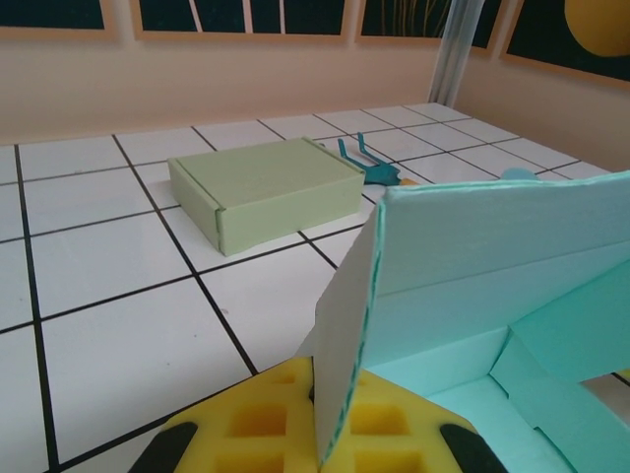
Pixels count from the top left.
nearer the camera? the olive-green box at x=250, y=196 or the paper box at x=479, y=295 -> The paper box
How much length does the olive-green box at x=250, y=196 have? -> Approximately 16.4 centimeters
